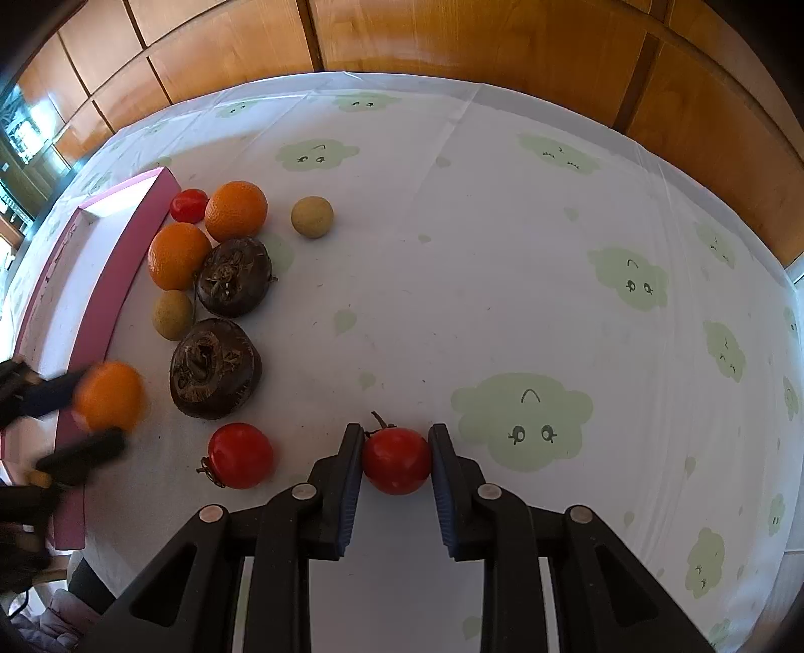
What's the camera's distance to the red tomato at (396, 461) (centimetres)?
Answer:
Approx. 10.0 centimetres
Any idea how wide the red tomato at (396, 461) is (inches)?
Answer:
Approx. 1.0 inches
